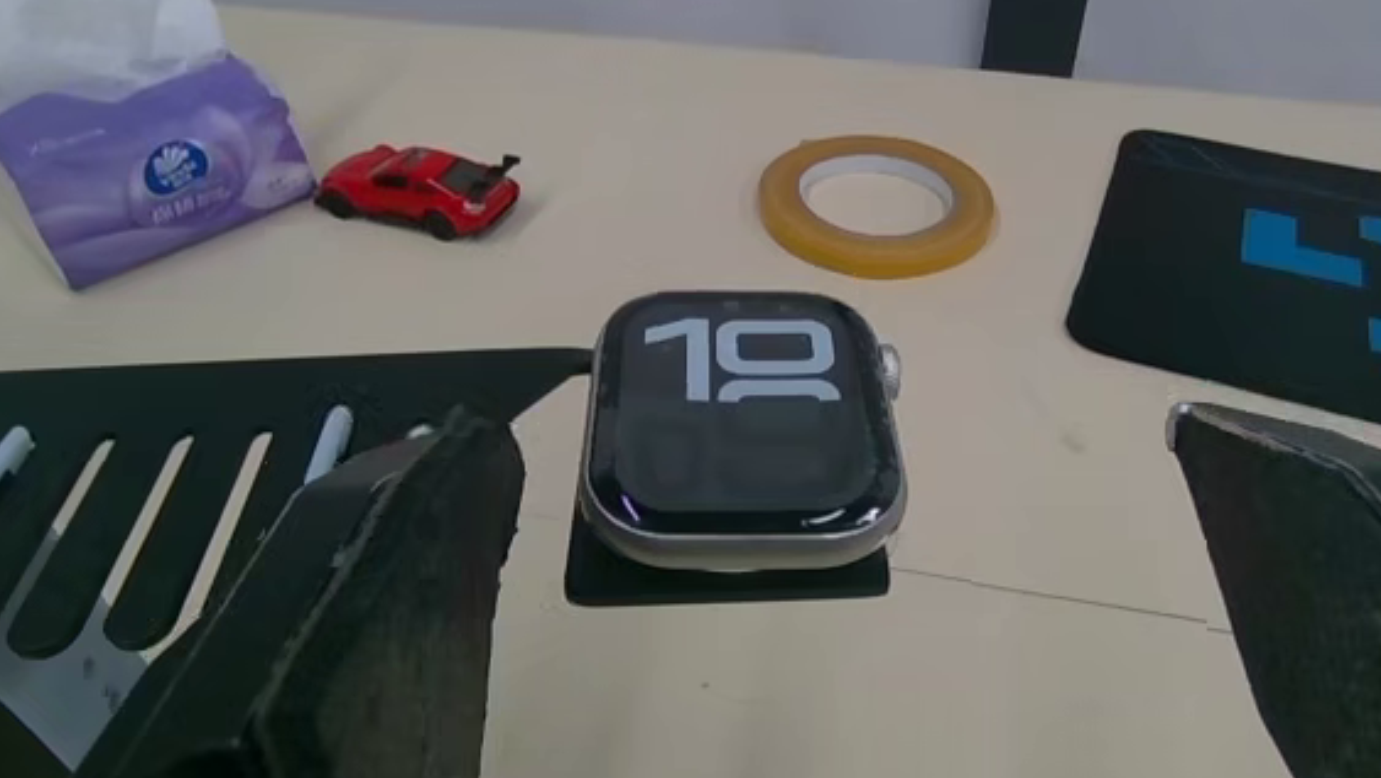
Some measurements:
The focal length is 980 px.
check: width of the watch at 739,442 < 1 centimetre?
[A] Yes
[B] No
B

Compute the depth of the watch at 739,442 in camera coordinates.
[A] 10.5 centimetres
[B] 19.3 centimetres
A

